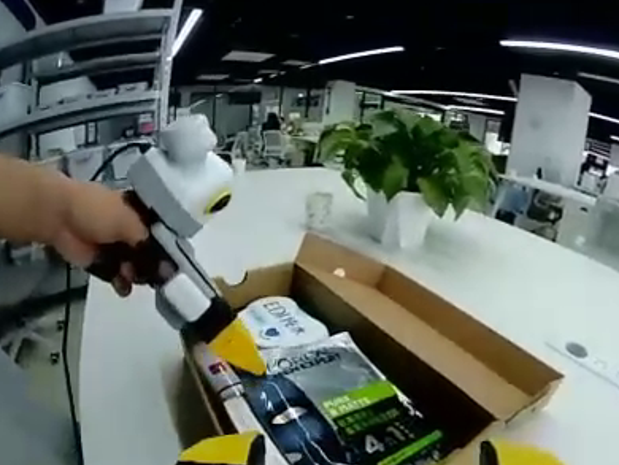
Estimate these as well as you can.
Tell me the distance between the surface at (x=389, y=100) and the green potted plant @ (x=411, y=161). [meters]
roughly 6.100m
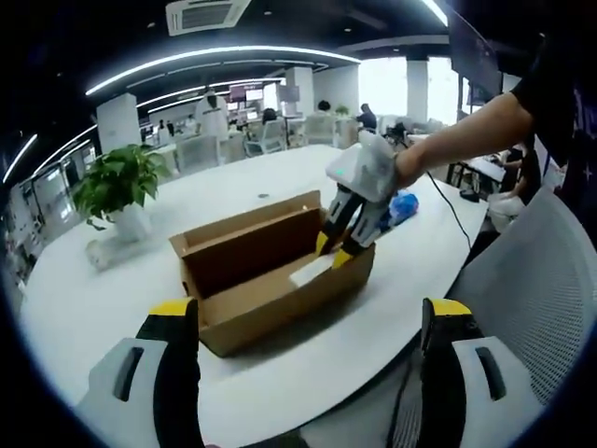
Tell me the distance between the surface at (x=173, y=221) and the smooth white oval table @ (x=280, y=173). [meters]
roughly 0.496m
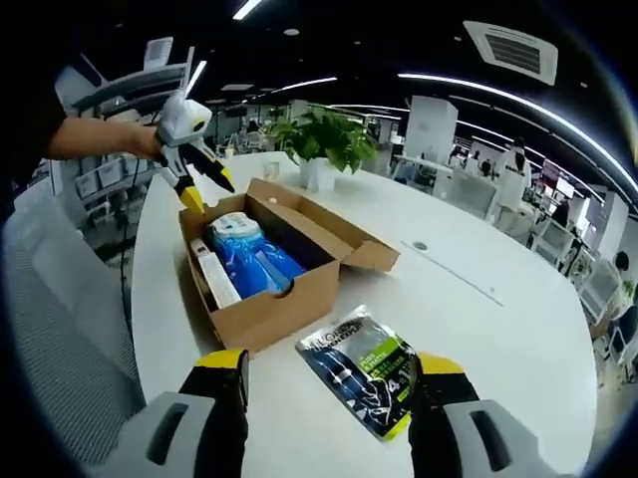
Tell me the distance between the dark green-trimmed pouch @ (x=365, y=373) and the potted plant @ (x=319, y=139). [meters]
roughly 0.658m
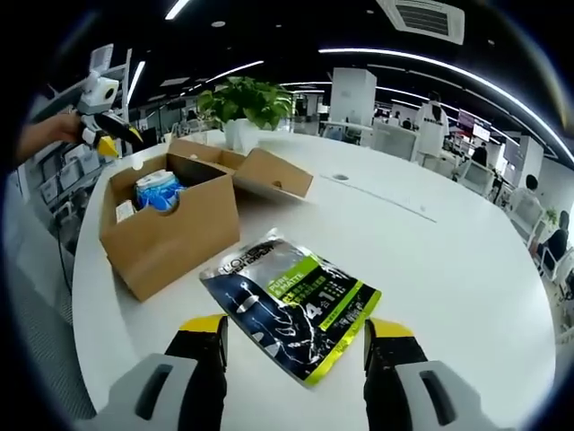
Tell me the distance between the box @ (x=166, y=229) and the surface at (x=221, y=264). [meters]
roughly 0.076m
